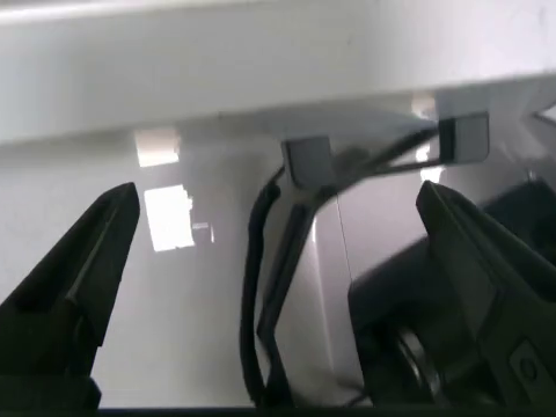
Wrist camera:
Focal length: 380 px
The photo places the point at (x=8, y=342) at a depth of 0.067 m.
The distance of the point at (x=46, y=286) from the point at (x=8, y=342) is about 0.016 m.
The point at (x=46, y=286) has a depth from the camera of 0.081 m.
The camera's distance to the point at (x=103, y=206) is greater than its distance to the point at (x=27, y=322) by 0.035 m.
In camera coordinates, the point at (x=500, y=298) has a depth of 0.091 m.
From where the picture was taken, the point at (x=507, y=254) is about 0.098 m away.
By my estimate, the point at (x=521, y=355) is 0.085 m from the camera.
